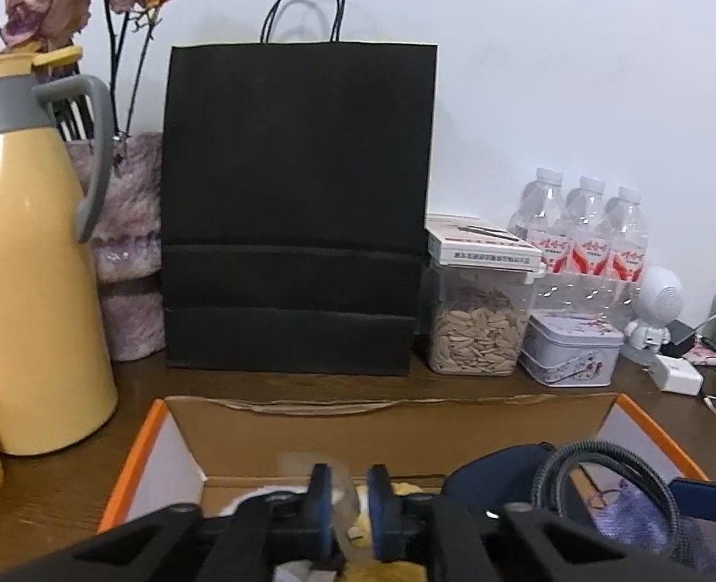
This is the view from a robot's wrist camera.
How far off is the surface at (x=254, y=232) from whoever took this picture?
(A) 19 centimetres
(B) 9 centimetres
(C) 4 centimetres
(D) 42 centimetres
D
Are the camera and the surface at (x=268, y=14) separated by more than 64 centimetres?
(A) Yes
(B) No
B
Quick one: depth of the surface at (x=361, y=23)?
(A) 13 centimetres
(B) 7 centimetres
(C) 46 centimetres
(D) 25 centimetres
C
Find the real distance, not the image one, between the surface at (x=615, y=493) and the surface at (x=364, y=323).
(A) 52 centimetres
(B) 29 centimetres
B
Report the depth value at the surface at (x=650, y=196).
(A) 54 centimetres
(B) 99 centimetres
(C) 29 centimetres
A
Quick one: the surface at (x=615, y=493) nearer the lens than the surface at (x=553, y=357)?
(A) Yes
(B) No
A
